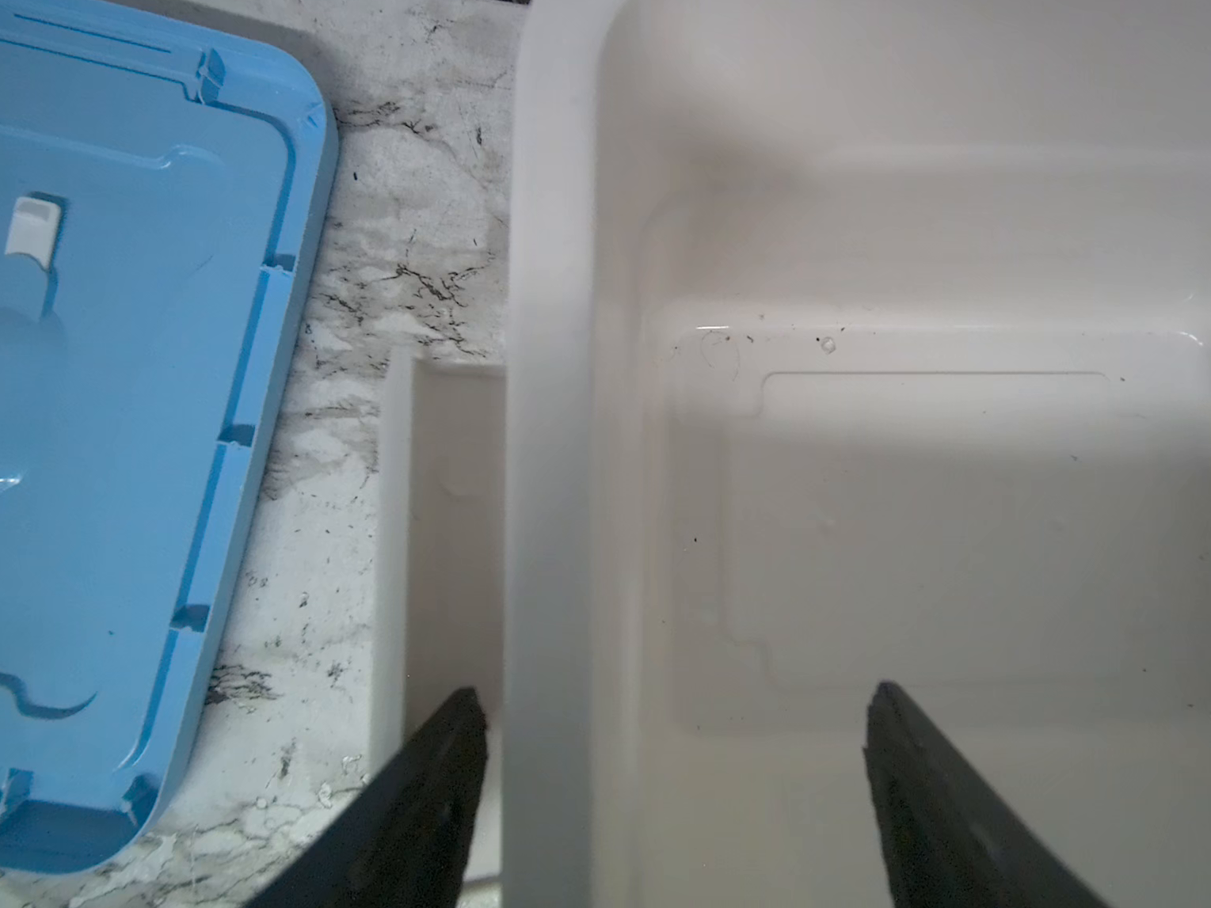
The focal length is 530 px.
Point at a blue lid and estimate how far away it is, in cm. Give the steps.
Pixel: (95, 374)
Opposite edges: (134, 9), (134, 839)
Span in the image = 839 − 9 = 830 px
Real span ≈ 33.3 cm
Distance = focal length × real span / span in the image = 530 × 33.3 / 830 = 21.3 cm
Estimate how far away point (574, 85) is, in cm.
8.4
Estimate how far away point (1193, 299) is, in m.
0.242
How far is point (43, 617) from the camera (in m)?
0.226
